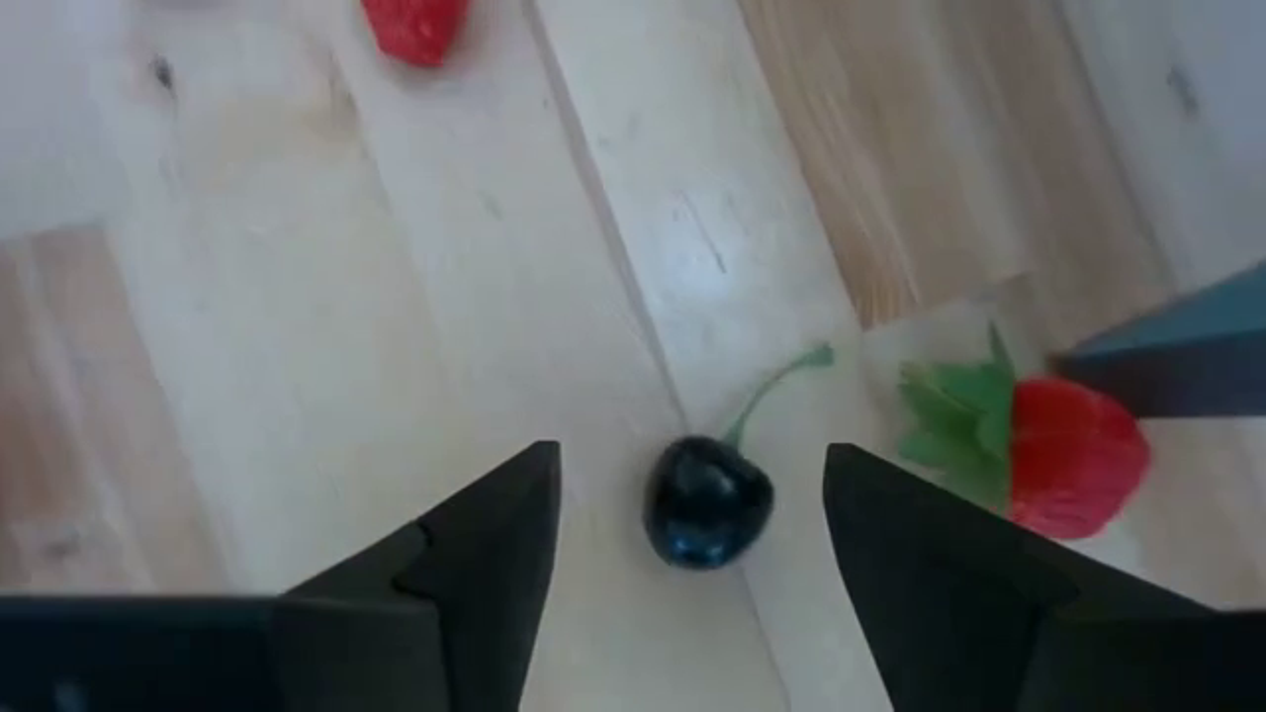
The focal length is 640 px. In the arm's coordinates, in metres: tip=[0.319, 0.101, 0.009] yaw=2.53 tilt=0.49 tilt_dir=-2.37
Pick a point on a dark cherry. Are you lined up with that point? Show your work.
Dark cherry: at (697, 503)
Where the gripper would land: (680, 464)
Gap right in the picture ~ 0.004 m
Gap up in the picture ~ -0.007 m
Picture right, in the arm's axes = (cos(yaw), sin(yaw)) = (cos(2.53), sin(2.53)) = (-0.819, 0.574)
Picture up, in the arm's axes = (-sin(yaw), cos(yaw)) = (-0.574, -0.819)
Move = gap right * picture right + gap up * picture up = 0.004 * (-0.819, 0.574) + (-0.007) * (-0.574, -0.819) = (0.001, 0.008) m
Target = tip + move = (0.319, 0.101) + (0.001, 0.008) = (0.320, 0.109) m
Length of the move = sqrt(0.001**2 + 0.008**2) = 0.008 m
Lined up (within 0.02 m)? 0.008 < 0.02, so yes
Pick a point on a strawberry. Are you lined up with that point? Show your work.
Strawberry: at (1061, 455)
Where the gripper would land: (680, 464)
Gap right in the picture ~ 0.074 m
Gap up in the picture ~ 0.002 m
Picture right, in the arm's axes = (cos(yaw), sin(yaw)) = (cos(2.53), sin(2.53)) = (-0.819, 0.574)
Picture up, in the arm's axes = (-sin(yaw), cos(yaw)) = (-0.574, -0.819)
Move = gap right * picture right + gap up * picture up = 0.074 * (-0.819, 0.574) + 0.002 * (-0.574, -0.819) = (-0.062, 0.041) m
Target = tip + move = (0.319, 0.101) + (-0.062, 0.041) = (0.257, 0.142) m
Length of the move = sqrt((-0.062)**2 + 0.041**2) = 0.074 m
Lined up (within 0.02 m)? 0.074 >= 0.02, so no
